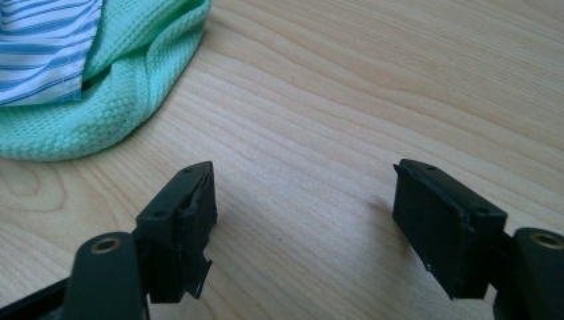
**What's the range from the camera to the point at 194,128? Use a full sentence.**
The photo places the point at 194,128 at a depth of 12.6 cm.

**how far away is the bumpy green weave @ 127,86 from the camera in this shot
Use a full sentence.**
The scene depth at the bumpy green weave @ 127,86 is 12.5 cm.

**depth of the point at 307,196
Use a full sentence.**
The estimated depth of the point at 307,196 from the camera is 11.0 cm.

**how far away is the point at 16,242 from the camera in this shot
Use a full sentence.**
Along the camera's viewing axis, the point at 16,242 is 10.2 cm out.

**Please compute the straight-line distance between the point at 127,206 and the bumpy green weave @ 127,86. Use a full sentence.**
As the crow flies, the point at 127,206 to the bumpy green weave @ 127,86 is 5.3 cm.

